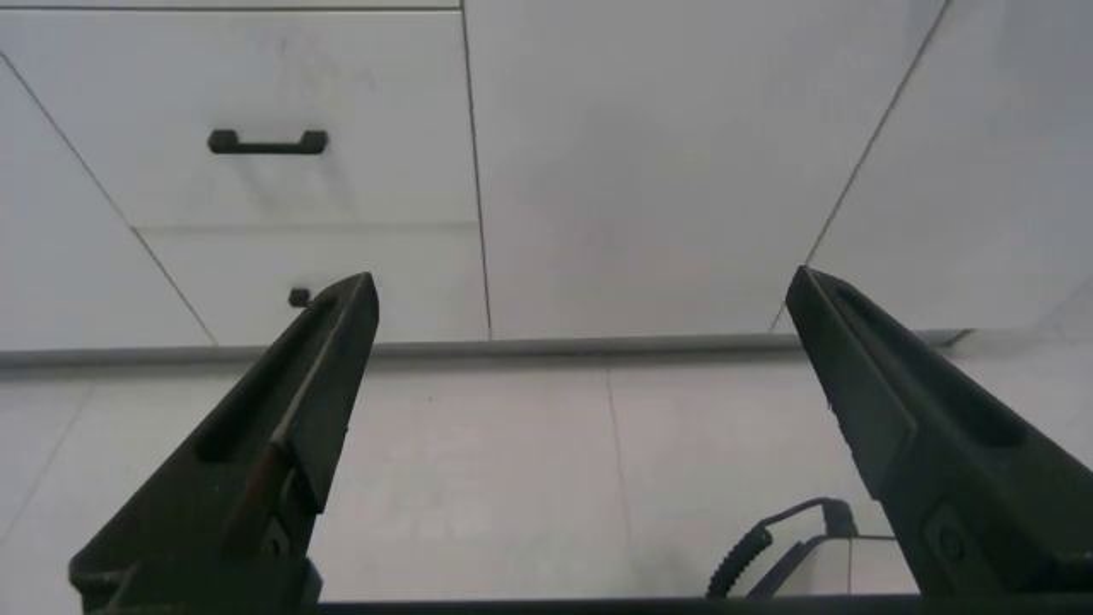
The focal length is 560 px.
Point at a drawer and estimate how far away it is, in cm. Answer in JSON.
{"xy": [154, 77], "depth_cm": 45.2}
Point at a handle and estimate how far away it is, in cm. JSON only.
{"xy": [226, 144], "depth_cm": 48.3}
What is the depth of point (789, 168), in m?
0.562
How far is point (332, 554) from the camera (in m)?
0.663
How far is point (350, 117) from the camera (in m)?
0.488
